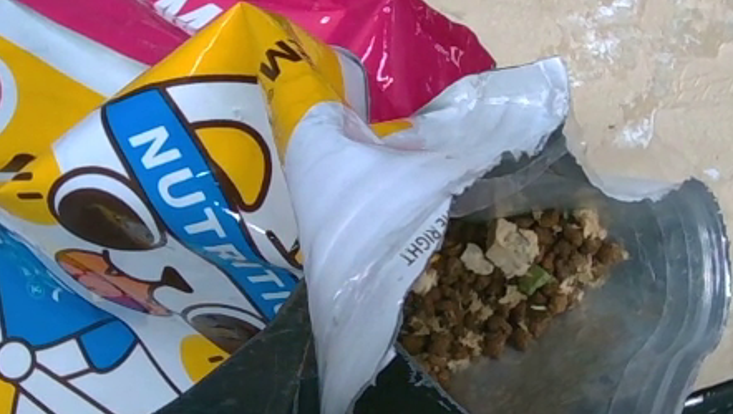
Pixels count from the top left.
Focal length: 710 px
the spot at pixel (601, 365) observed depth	25 cm
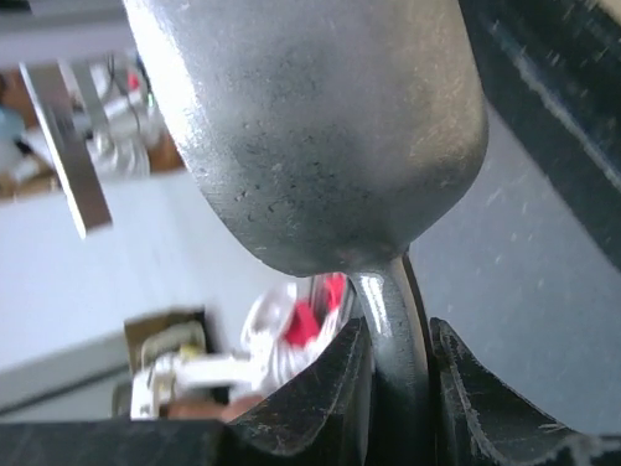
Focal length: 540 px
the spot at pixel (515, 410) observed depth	8 cm
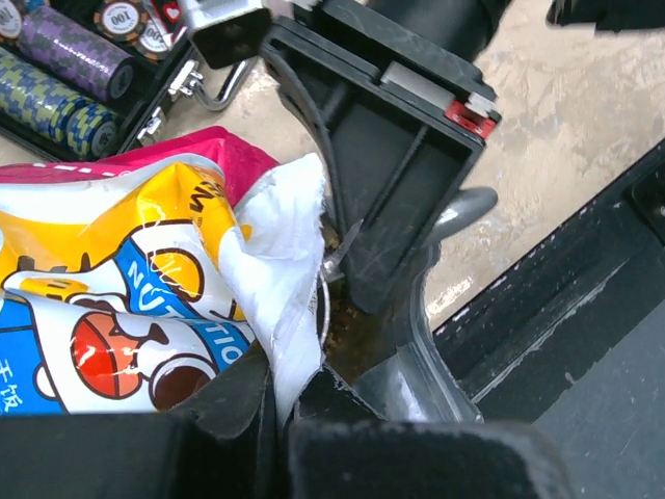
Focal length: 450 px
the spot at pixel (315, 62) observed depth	17 cm
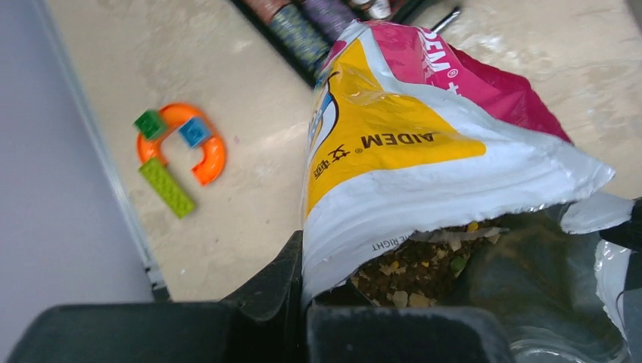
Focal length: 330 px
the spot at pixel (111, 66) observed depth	48 cm
